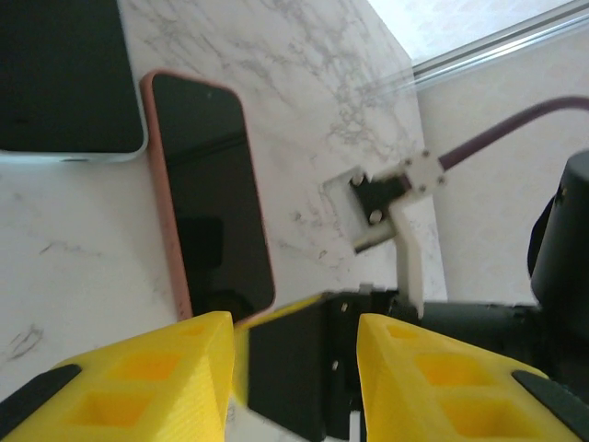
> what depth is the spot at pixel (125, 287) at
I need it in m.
0.171 meters
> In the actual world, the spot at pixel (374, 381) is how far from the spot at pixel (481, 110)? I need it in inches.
28.9 inches
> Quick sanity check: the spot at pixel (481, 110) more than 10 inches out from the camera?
yes
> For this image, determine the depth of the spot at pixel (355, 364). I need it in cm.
15.7 centimeters
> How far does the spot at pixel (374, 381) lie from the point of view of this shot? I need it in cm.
7.7 centimeters
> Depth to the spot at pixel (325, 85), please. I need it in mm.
383 millimeters
